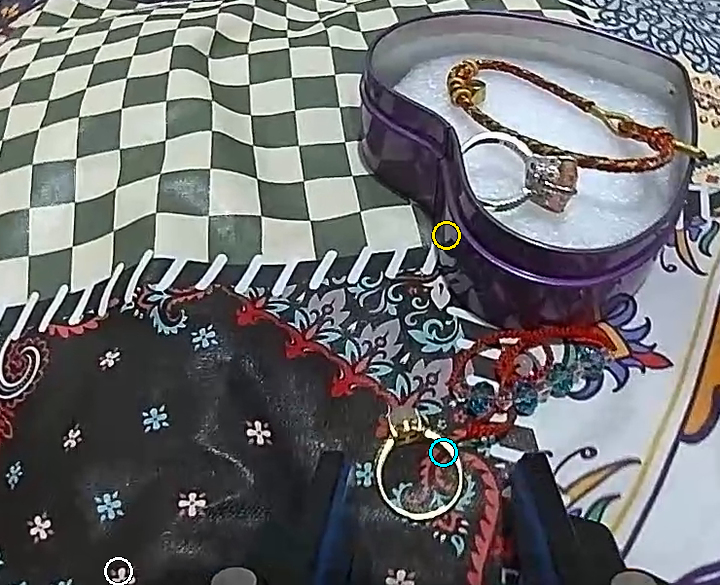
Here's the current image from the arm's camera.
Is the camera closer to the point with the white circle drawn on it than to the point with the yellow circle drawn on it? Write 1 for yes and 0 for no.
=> 1
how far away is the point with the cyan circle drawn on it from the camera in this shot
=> 130 mm
